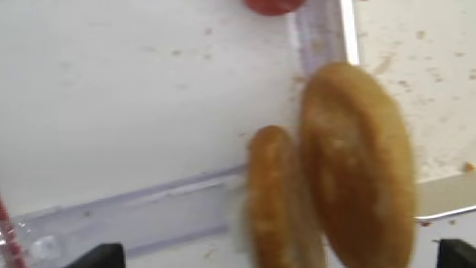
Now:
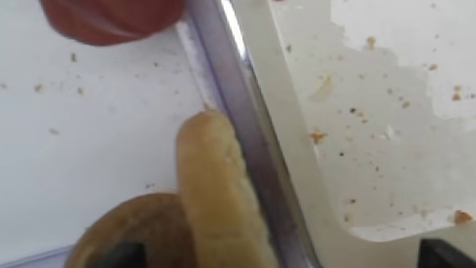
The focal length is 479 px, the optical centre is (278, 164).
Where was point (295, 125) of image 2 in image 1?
hidden
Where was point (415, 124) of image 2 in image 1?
[443, 95]
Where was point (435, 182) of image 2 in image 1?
[453, 139]
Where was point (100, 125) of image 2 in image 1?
[217, 82]
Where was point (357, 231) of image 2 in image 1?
hidden
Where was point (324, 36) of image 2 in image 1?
[389, 27]
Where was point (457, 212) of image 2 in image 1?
[465, 163]
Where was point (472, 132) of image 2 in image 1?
out of view
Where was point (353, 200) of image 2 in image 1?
hidden
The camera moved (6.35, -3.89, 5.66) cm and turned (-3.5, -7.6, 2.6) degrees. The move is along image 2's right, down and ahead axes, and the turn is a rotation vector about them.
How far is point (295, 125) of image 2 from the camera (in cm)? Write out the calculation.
Same point in image 1: hidden, so can't triangulate
Estimated depth ≈ 16.9 cm
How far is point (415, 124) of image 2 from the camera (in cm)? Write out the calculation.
Same point in image 1: (443, 95)
Lens distortion: small
Without the rotation = (443, 95) rotated by (3.5, 7.6, -2.6) degrees = (516, 50)
Parallax in x = 516 - 415 = 101 px
Pixels from centre = 516 - 278 = 238 px
Depth = (focal length × move right - pixels from centre × move ahead) / parallax = (479 × 6.35 - 238 × 5.66) / 101 = (3041.65 - 1347.08) / 101 = 1694.57 / 101 = 16.8 cm
